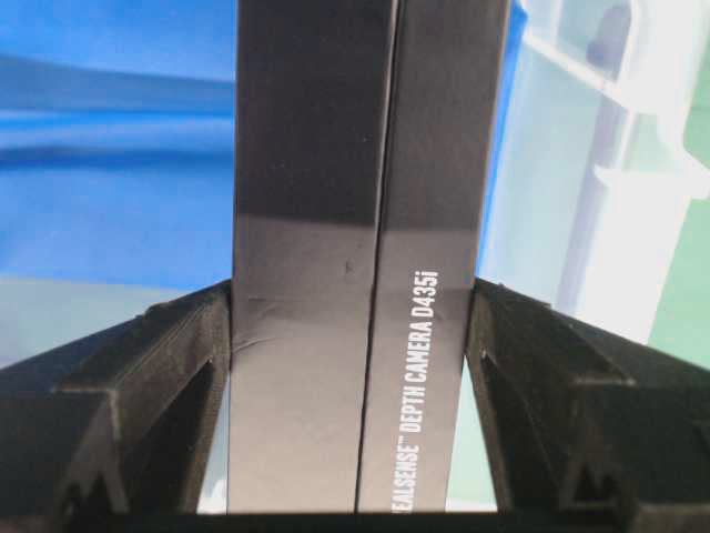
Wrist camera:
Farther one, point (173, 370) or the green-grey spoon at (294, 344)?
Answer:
I can't find the green-grey spoon in this picture.
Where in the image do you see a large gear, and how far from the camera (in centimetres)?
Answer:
This photo doesn't show any large gear.
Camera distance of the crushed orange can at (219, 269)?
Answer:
I don't see a crushed orange can.
